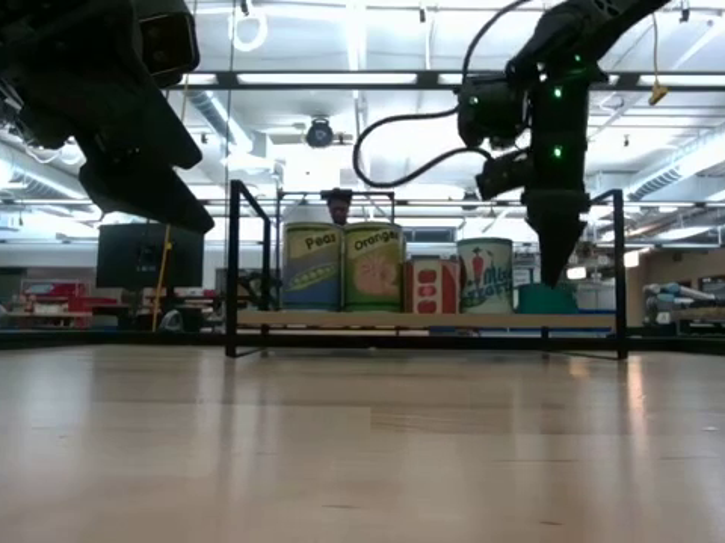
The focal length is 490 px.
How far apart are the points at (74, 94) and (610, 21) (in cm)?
47.9
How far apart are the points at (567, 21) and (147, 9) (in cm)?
39.1
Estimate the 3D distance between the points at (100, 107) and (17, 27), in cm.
5.1
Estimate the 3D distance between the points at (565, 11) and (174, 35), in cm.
38.4
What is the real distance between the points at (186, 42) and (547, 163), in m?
0.359
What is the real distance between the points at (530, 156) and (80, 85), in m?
0.419
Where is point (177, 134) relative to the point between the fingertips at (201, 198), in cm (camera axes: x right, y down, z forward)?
0.1, -2.4, -3.7
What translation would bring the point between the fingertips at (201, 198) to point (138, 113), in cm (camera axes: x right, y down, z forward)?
-1.4, -3.2, -4.3
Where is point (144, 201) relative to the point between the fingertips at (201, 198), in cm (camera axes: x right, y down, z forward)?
-4.7, -0.3, 3.3
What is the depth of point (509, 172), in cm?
51.2
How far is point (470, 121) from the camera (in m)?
0.537
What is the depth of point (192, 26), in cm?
29.4
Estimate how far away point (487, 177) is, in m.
0.512
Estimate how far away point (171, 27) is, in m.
0.291
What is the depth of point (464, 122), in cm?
54.1
